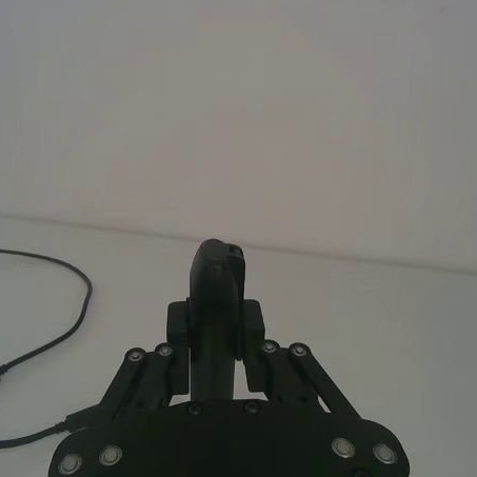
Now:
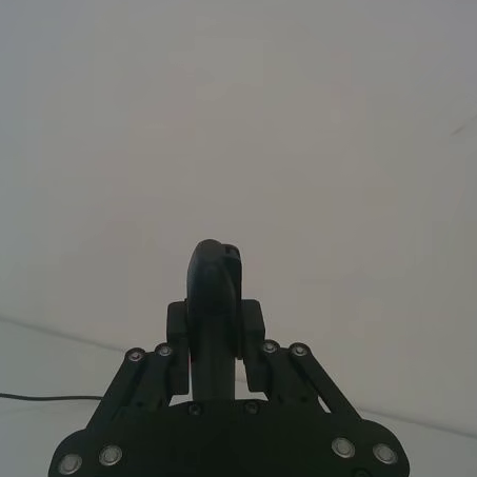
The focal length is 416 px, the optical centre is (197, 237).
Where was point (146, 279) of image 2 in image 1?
[57, 132]
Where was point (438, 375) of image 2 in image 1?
[354, 206]
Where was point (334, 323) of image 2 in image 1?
[257, 163]
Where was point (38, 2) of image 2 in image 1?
out of view
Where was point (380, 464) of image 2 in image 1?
on the gripper
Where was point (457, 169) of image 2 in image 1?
out of view
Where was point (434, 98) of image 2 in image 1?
out of view
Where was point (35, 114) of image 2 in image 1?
out of view
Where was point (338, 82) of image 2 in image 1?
out of view
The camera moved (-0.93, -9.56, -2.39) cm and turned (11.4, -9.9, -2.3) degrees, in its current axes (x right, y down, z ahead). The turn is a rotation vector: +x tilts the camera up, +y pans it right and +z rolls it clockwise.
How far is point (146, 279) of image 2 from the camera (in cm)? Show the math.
Match in image 1: (57, 132)
Lens distortion: small
With the camera's turn undone = (57, 132) rotated by (-11.4, 9.9, 2.3) degrees = (139, 216)
Parallax in y = 216 - 279 = -63 px
Pixels from centre = 216 - 237 = -21 px
Depth = (focal length * move down - pixels from centre * move ahead) / parallax = (416 * (-9.56) - (-21) * (-2.39)) / (-63) = (-3976.96 - 50.19) / (-63) = -4027.15 / (-63) = 63.9 cm
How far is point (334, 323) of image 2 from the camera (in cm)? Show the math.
Match in image 1: (257, 163)
Lens distortion: small
With the camera's turn undone = (257, 163) rotated by (-11.4, 9.9, 2.3) degrees = (333, 249)
Parallax in y = 249 - 323 = -74 px
Pixels from centre = 249 - 237 = 12 px
Depth = (focal length * move down - pixels from centre * move ahead) / parallax = (416 * (-9.56) - 12 * (-2.39)) / (-74) = (-3976.96 - (-28.68)) / (-74) = -3948.28 / (-74) = 53.4 cm
